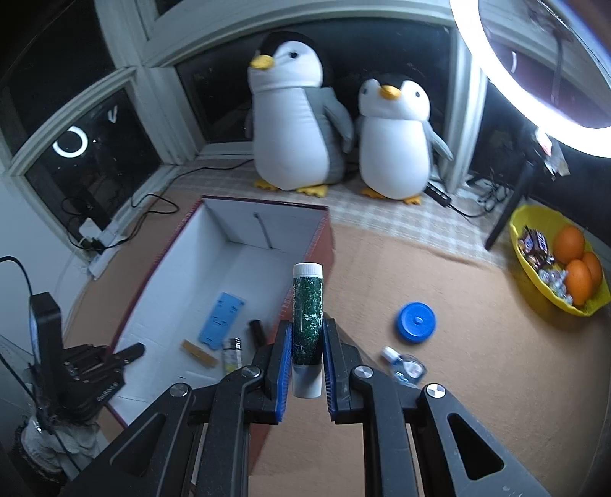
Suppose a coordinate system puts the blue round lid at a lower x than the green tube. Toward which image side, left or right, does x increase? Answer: left
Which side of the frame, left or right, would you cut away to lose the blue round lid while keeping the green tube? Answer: right
